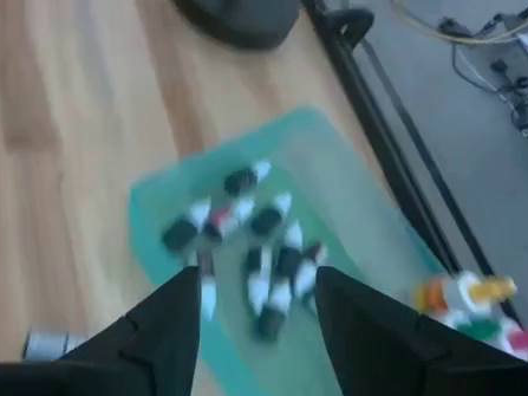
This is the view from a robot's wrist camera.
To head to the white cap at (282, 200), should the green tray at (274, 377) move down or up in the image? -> Up
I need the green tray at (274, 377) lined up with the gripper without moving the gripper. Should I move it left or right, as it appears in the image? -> Left
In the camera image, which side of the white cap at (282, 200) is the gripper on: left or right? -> Left
